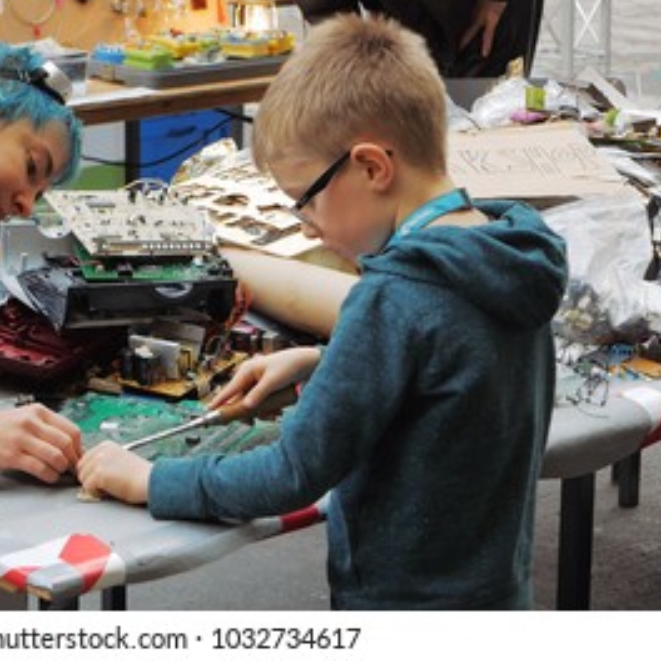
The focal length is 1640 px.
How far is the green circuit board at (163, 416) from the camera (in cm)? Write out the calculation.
Opposite edges: (59, 411), (275, 433)
Real span ≈ 27.7 cm
Span in pixels = √((275 − 59)² + (433 − 411)²) = 217 px
Distance = focal length × real span / span in pixels = 1640 × 27.7 / 217 = 209.3 cm
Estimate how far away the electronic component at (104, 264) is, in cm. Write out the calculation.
Opposite edges: (0, 262), (220, 251)
Real span ≈ 31.4 cm
Span in pixels = √((220 − 0)² + (262 − 251)²) = 220 px
Distance = focal length × real span / span in pixels = 1640 × 31.4 / 220 = 234.1 cm
